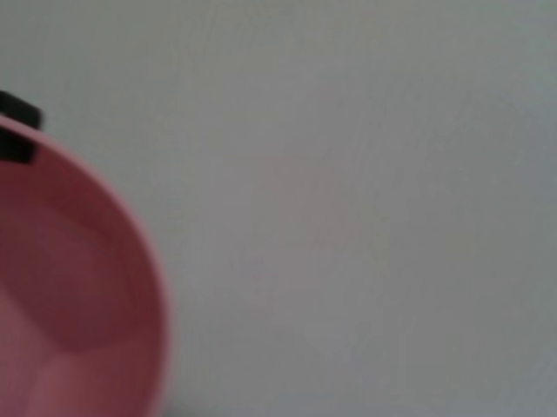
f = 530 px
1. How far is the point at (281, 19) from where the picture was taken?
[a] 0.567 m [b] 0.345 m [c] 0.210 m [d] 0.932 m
[b]
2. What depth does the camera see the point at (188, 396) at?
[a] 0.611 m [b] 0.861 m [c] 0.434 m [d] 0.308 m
[c]
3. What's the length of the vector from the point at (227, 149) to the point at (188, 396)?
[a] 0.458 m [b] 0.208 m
[b]
